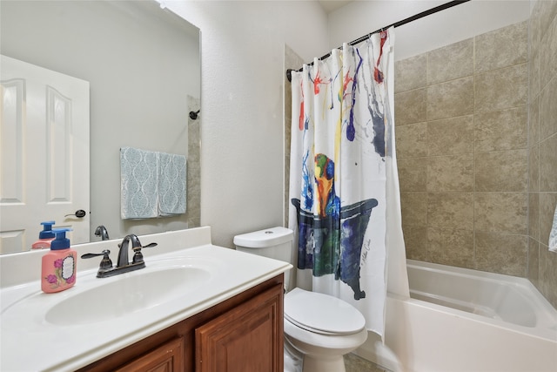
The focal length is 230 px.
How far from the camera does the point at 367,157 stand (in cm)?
131

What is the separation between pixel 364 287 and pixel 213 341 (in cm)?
98

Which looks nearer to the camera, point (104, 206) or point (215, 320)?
point (215, 320)

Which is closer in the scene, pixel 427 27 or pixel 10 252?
pixel 10 252

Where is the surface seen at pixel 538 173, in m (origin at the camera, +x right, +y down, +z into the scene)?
(1.52, -0.07, 1.35)

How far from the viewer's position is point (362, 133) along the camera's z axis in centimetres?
132

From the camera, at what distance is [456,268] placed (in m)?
1.75

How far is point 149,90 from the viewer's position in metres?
0.97

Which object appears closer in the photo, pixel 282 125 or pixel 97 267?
pixel 97 267

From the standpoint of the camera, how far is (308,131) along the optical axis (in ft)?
5.08

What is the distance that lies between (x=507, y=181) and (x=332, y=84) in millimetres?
1399

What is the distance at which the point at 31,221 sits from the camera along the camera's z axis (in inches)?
27.6

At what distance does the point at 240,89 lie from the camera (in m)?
1.34

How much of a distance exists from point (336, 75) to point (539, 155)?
4.14 feet

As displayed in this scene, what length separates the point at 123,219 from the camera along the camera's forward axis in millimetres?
891

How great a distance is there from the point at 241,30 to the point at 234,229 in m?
1.15

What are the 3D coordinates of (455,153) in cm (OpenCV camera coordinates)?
(136, -25, 177)

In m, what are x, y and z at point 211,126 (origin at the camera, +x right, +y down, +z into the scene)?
(-0.34, -0.30, 1.18)

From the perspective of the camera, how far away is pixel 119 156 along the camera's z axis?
885 millimetres

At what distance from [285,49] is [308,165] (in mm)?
893

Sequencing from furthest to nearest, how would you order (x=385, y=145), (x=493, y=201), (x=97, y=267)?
(x=493, y=201), (x=385, y=145), (x=97, y=267)

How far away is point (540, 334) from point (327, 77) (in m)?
1.64

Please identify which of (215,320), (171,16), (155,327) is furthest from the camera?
(171,16)
